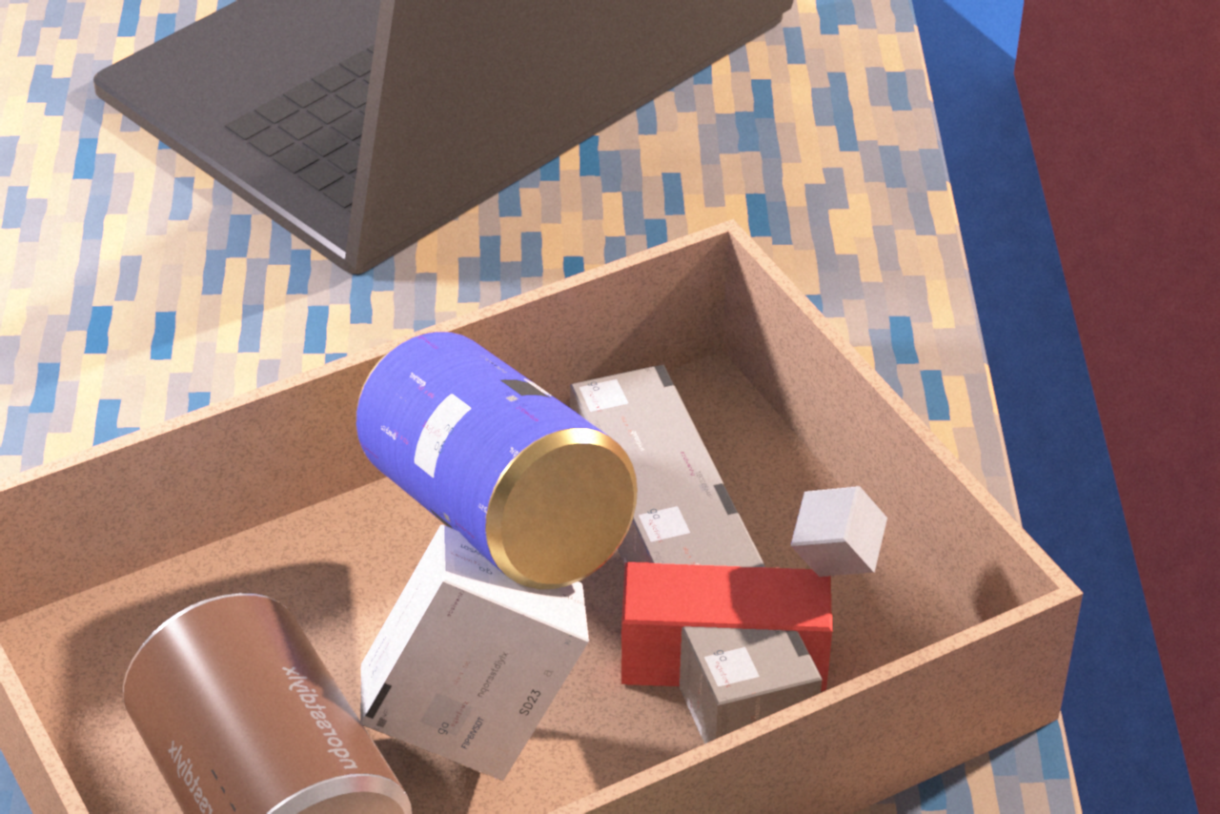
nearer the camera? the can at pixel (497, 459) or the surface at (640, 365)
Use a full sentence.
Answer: Of the can at pixel (497, 459) and the surface at (640, 365), the lower depth value goes to the can at pixel (497, 459).
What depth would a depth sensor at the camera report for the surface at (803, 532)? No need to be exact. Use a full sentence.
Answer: The z-distance from the camera to the surface at (803, 532) is 105 centimeters.
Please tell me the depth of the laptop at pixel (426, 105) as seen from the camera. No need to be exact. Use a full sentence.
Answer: From the look of it, the laptop at pixel (426, 105) is 119 centimeters from the camera.
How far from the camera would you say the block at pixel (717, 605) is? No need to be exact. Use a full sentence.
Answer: The camera sees the block at pixel (717, 605) at a depth of 105 centimeters.
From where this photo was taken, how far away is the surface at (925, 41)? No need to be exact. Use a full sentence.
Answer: Along the camera's viewing axis, the surface at (925, 41) is 300 centimeters out.
